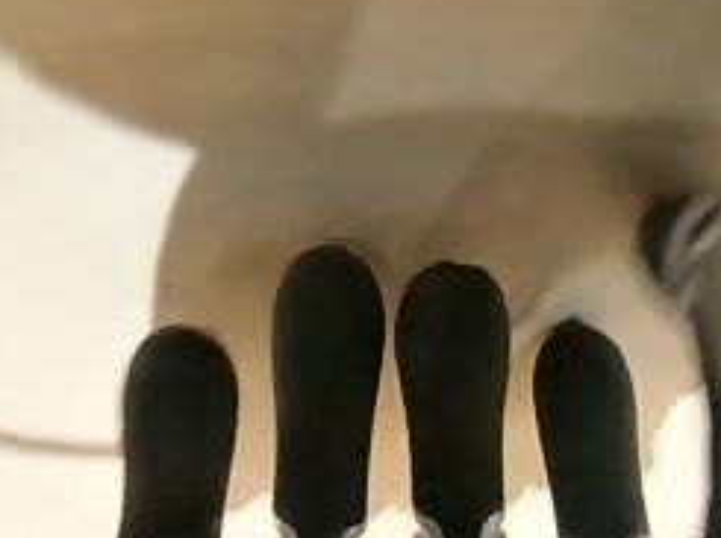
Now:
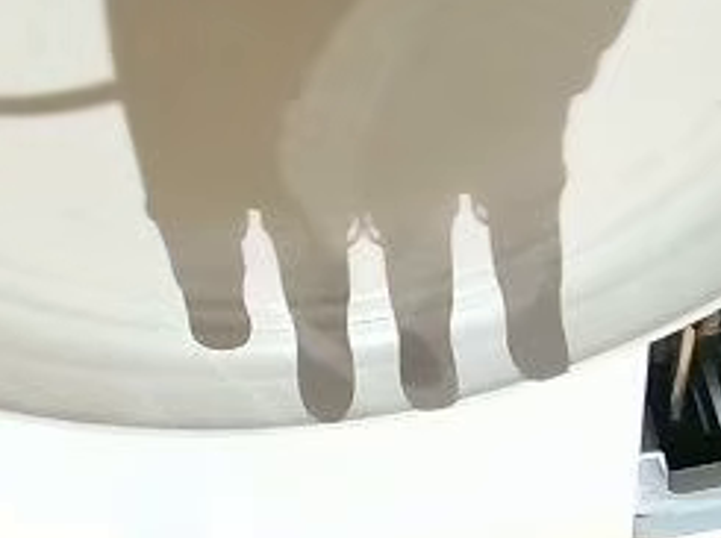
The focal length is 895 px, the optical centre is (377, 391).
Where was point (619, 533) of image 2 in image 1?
out of view
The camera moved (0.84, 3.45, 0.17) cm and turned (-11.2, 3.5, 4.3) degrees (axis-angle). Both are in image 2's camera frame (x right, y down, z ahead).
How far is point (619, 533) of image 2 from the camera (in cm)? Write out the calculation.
In image 1: out of view, so can't triangulate
Depth ≈ 44.3 cm
